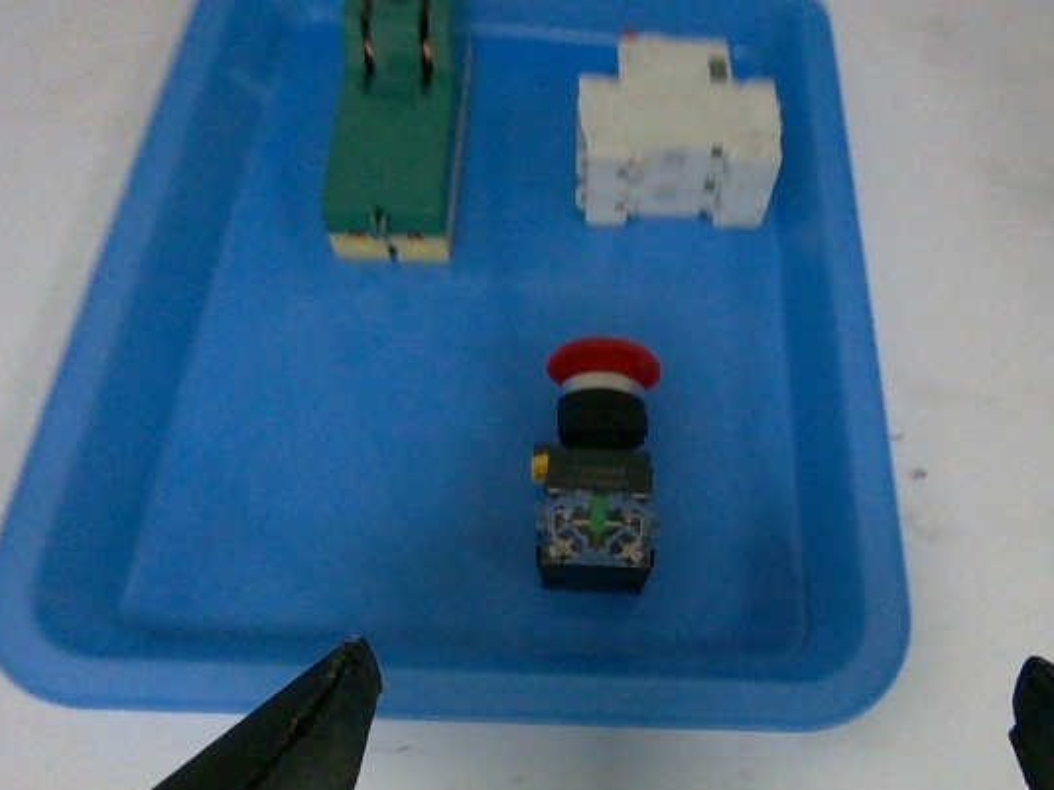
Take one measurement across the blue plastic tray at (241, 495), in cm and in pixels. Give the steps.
Real size ≈ 25.9 cm
Opposite edges: (64, 365), (877, 365)
Size in pixels = 877 - 64 = 813 px
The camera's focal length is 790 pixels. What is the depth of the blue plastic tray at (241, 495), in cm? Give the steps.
Distance from the camera = focal length · real size / size in pixels = 790 · 25.9 / 813 = 25.2 cm
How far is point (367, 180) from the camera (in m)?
0.283
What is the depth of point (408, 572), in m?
0.256
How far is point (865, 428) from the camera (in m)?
0.254
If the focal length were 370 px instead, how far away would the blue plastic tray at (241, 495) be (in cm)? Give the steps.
Distance from the camera = focal length · real size / size in pixels = 370 · 25.9 / 813 = 11.8 cm
